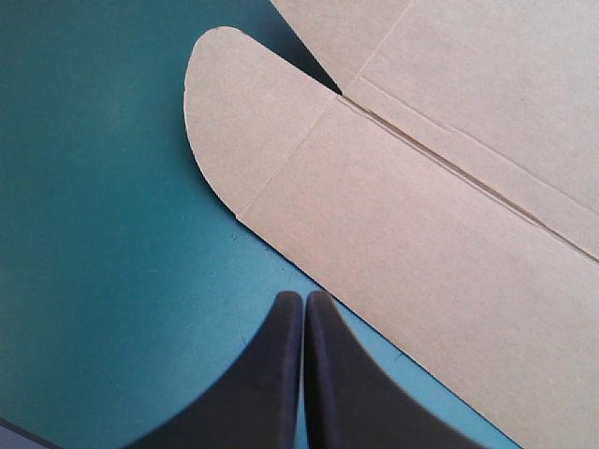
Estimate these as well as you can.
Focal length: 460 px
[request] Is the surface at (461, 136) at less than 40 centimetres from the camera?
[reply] yes
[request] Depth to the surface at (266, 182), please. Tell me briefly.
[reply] Depth: 27.2 centimetres.
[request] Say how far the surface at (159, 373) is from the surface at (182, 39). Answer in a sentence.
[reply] It's about 22.6 centimetres.
